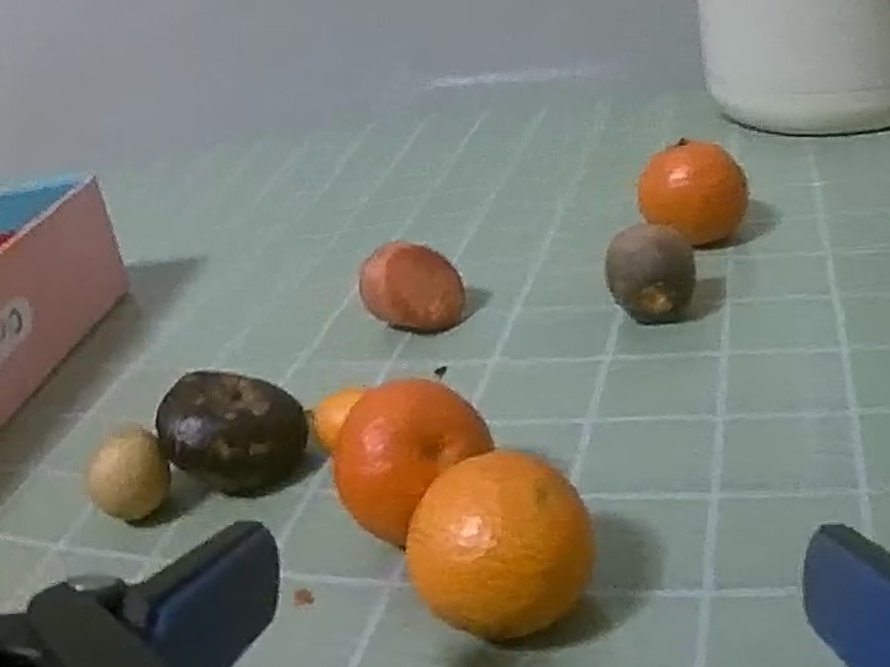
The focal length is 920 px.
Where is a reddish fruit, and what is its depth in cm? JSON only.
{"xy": [412, 288], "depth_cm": 31.2}
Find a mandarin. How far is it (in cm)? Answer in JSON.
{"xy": [690, 189], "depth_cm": 33.1}
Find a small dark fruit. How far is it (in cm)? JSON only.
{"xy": [651, 273], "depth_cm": 28.9}
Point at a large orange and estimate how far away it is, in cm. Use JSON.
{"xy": [503, 547], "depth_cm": 17.4}
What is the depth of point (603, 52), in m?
0.574
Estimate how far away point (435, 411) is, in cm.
21.0
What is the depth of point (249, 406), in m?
0.247
